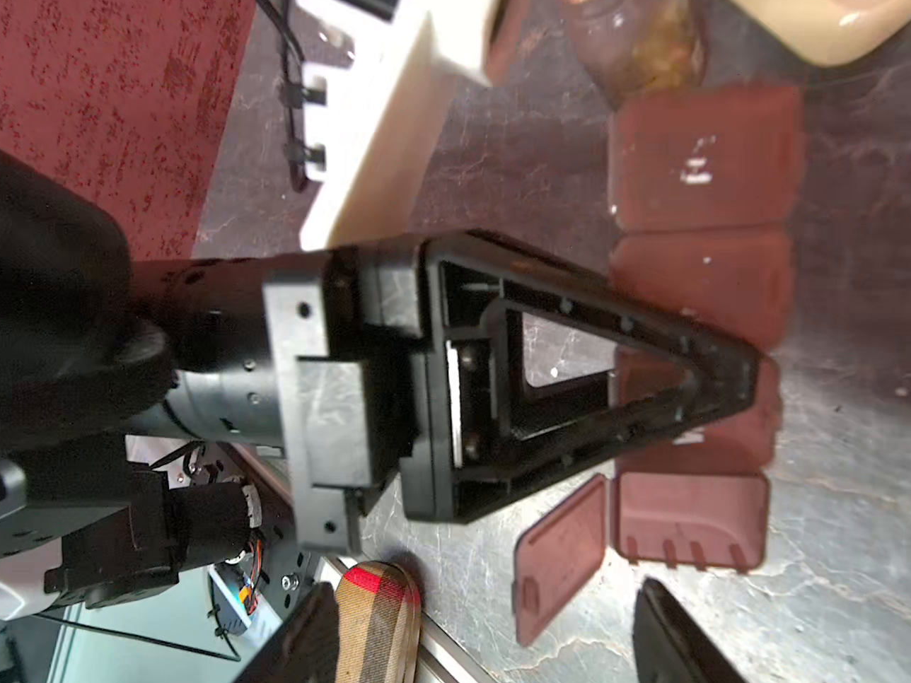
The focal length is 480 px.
Prompt: which vertical way in the frame should the gripper move to line up with the strip box at [699, 172]?
Response: up

Prompt: Tell me whether the strip box at [699, 172] needs to go down or up in the image to reach the amber bottle.
Response: up

Prompt: State whether the gripper appears to the left or right of the amber bottle in the photo.
Response: left

